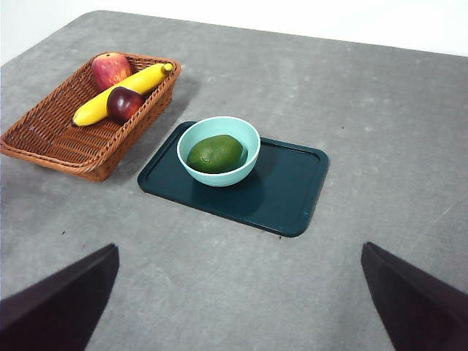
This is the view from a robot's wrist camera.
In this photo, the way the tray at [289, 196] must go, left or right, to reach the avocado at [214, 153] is left.
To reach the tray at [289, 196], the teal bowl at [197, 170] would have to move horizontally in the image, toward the right.
